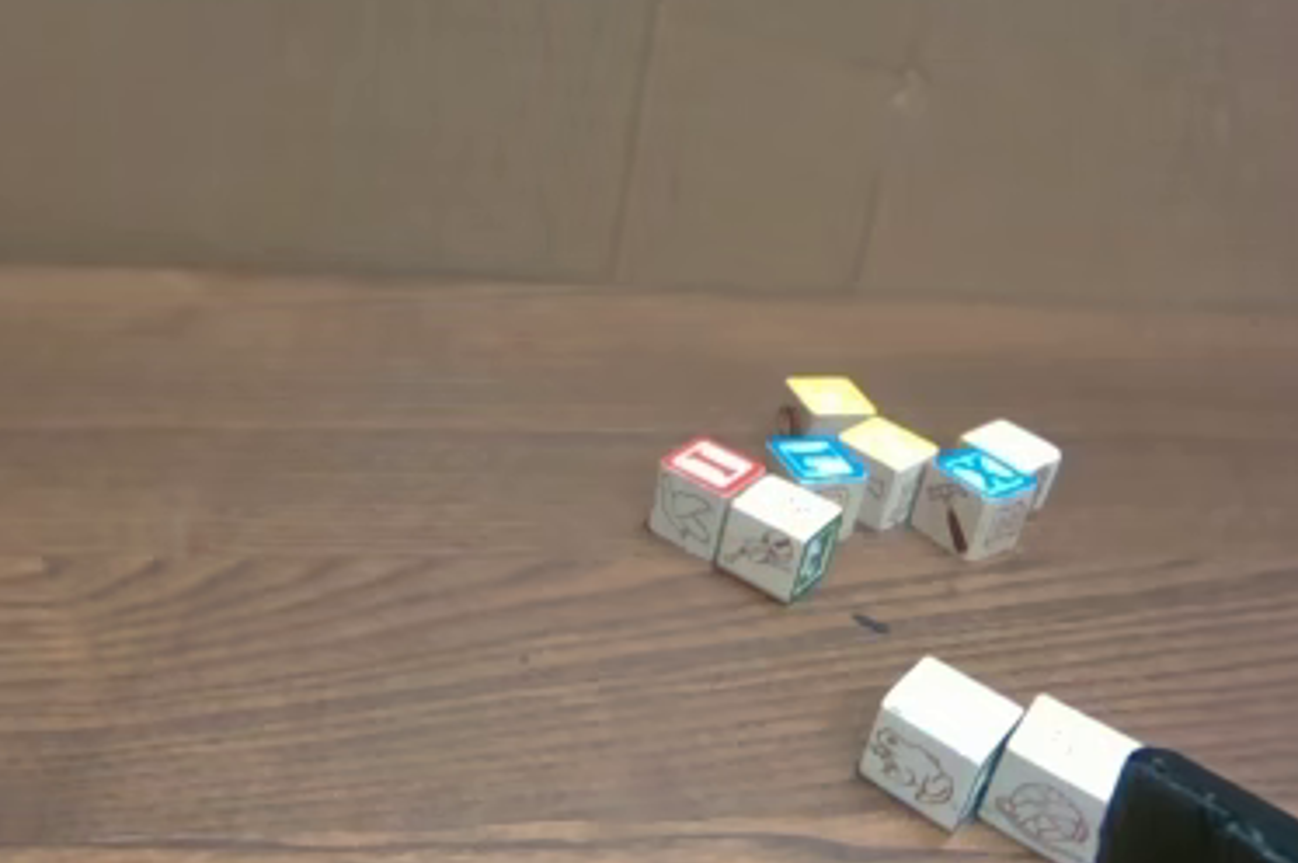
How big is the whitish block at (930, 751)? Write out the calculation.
Real span ≈ 3.9 cm
Opposite edges: (906, 801), (966, 679)
Span in pixels = sqrt((966 - 906)^2 + (801 - 679)^2) = 136 px
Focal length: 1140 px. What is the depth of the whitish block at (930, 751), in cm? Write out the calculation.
Depth = focal length * real span / span in pixels = 1140 * 3.9 / 136 = 32.7 cm
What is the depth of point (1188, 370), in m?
0.604
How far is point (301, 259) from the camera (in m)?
0.617
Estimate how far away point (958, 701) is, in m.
0.320
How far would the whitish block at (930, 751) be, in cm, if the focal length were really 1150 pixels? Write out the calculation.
Depth = focal length * real span / span in pixels = 1150 * 3.9 / 136 = 33.0 cm
